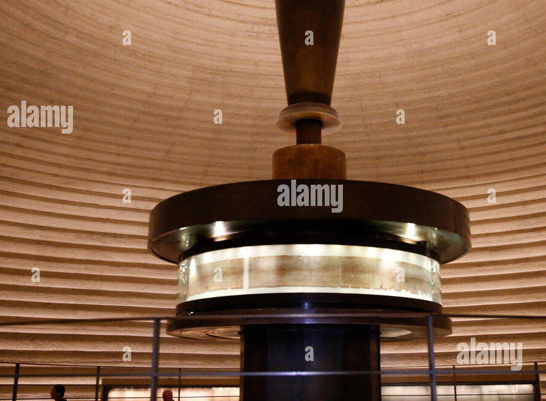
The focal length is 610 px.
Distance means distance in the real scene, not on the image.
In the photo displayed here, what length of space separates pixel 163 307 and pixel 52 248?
180 centimetres

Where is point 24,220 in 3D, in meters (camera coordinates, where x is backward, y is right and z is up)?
(-8.85, -3.52, -0.30)

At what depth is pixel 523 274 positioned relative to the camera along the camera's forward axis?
28.2 ft

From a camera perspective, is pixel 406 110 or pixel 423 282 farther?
pixel 406 110

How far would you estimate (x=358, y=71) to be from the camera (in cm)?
1044

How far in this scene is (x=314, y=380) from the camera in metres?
4.12

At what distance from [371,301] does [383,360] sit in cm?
563

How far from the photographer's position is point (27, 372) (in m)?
8.18

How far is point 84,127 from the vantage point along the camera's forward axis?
386 inches

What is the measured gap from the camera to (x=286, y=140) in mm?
10713

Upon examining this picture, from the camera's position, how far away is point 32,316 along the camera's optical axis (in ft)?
27.5

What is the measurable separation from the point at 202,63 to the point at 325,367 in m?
7.35

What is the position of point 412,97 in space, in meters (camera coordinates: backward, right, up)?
(-10.19, 2.36, 1.74)

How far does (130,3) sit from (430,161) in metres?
5.49

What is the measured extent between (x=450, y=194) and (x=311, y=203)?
243 inches

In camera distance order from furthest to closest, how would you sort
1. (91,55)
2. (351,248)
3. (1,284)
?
1. (91,55)
2. (1,284)
3. (351,248)

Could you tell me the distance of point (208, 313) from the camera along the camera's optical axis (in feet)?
14.5

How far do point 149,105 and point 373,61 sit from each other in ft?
12.6

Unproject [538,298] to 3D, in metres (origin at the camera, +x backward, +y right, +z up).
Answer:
(-8.35, 3.76, -1.38)

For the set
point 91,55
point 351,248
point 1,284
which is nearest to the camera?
point 351,248

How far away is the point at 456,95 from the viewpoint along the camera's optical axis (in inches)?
391

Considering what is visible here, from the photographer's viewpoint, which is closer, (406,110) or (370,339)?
(370,339)
